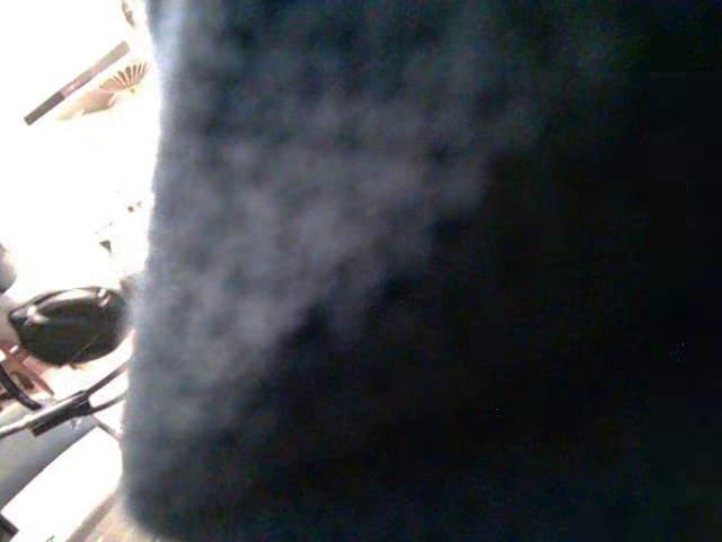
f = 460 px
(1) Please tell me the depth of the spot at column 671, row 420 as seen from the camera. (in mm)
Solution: 54 mm
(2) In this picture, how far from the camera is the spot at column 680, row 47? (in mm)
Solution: 55 mm
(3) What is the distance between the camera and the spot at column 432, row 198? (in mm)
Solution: 62 mm
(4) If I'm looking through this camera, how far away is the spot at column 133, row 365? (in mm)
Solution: 70 mm
